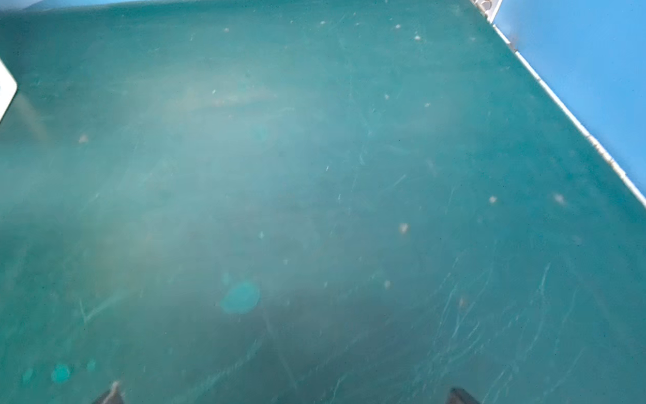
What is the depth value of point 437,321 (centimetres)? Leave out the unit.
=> 18.2
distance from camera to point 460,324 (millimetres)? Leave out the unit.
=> 183
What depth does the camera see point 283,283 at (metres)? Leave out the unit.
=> 0.184
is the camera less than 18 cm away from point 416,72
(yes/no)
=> No.
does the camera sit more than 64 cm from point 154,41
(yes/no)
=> No.
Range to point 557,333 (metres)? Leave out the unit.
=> 0.187
